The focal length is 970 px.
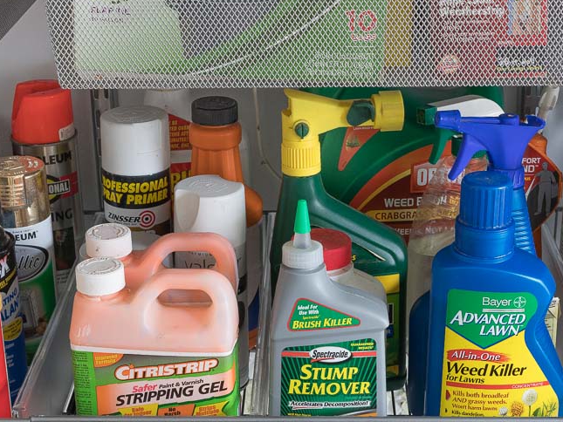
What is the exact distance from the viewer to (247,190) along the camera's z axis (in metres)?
1.07

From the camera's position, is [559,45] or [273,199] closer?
[559,45]

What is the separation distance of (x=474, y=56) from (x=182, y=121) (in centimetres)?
42

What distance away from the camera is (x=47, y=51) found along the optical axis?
1204 millimetres

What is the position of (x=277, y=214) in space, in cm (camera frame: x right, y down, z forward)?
(0, 0, 103)

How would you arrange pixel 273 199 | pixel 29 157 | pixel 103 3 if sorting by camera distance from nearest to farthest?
pixel 103 3, pixel 29 157, pixel 273 199

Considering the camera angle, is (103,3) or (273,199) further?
(273,199)

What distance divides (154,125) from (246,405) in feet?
1.02

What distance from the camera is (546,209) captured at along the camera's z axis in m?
1.15

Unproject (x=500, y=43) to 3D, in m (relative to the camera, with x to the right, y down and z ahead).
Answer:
(0.19, -0.15, 0.85)

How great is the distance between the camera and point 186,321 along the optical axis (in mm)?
844

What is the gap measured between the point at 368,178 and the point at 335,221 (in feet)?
0.46

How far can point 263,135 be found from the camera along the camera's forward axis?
1.23 meters

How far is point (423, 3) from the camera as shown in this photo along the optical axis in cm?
84

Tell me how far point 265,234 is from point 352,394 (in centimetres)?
35

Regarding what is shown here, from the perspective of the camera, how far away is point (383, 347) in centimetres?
87

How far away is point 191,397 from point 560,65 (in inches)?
17.2

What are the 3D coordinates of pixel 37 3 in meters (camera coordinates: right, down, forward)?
(-0.30, -0.25, 1.18)

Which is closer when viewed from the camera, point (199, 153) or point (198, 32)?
point (198, 32)

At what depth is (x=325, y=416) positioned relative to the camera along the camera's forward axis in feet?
2.88

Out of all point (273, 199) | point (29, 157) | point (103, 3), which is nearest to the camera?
point (103, 3)

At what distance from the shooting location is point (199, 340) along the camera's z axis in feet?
2.73

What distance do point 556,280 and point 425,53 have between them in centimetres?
34
